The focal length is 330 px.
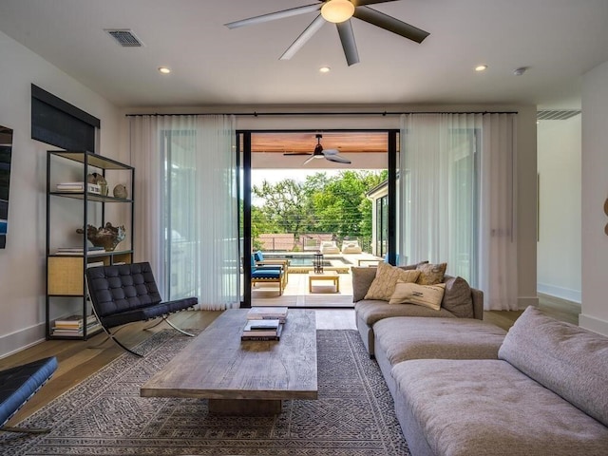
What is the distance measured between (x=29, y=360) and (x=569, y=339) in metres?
3.90

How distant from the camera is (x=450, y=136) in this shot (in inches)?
181

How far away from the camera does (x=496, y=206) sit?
4598 mm

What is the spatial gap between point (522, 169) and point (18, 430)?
577 cm

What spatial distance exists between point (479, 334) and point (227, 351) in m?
1.69

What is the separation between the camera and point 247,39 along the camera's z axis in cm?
303

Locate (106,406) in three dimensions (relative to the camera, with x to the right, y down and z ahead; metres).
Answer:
(-1.27, 1.15, 2.12)

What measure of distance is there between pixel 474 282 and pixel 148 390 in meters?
4.39

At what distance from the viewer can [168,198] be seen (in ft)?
15.2

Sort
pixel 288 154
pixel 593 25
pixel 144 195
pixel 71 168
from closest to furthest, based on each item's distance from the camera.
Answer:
pixel 593 25, pixel 71 168, pixel 144 195, pixel 288 154

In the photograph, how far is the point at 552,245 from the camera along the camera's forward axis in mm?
5848

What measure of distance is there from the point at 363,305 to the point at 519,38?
112 inches

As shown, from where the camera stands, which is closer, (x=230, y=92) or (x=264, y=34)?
(x=264, y=34)

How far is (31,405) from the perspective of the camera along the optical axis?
2135 millimetres

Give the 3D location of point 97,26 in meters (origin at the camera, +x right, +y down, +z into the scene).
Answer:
(-1.76, -1.72, 2.81)

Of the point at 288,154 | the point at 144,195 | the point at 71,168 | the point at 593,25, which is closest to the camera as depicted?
the point at 593,25

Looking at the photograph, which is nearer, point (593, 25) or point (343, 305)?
point (593, 25)

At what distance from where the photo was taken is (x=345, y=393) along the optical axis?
226cm

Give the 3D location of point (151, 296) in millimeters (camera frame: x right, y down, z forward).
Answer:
(-1715, 775, 3713)

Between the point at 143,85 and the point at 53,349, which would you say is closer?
the point at 53,349

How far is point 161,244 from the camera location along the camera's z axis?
15.1 ft

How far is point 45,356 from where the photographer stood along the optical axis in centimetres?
296

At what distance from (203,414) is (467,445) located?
152 cm
